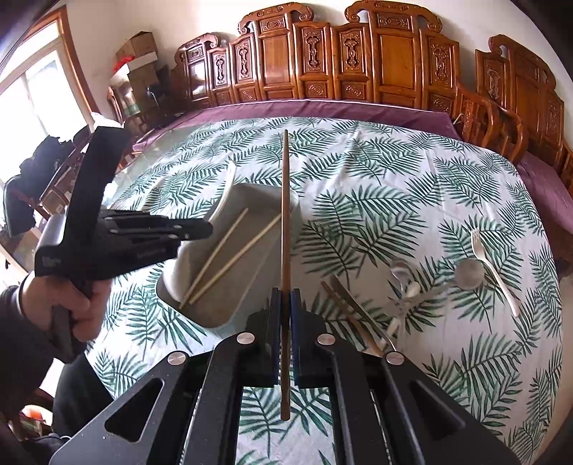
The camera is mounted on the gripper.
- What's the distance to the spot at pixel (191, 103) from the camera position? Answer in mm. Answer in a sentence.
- It's about 1468 millimetres away.
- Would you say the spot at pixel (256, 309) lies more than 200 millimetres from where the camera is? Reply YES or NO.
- YES
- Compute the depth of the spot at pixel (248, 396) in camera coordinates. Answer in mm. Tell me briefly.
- Roughly 190 millimetres from the viewpoint.
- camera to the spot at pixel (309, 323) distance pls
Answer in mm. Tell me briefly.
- 91 millimetres, roughly.
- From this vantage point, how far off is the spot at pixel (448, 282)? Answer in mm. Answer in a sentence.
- It's about 223 millimetres away.
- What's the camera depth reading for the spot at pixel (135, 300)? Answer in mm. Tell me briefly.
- Estimated at 291 millimetres.
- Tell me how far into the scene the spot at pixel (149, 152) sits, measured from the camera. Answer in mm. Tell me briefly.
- Maybe 727 millimetres.
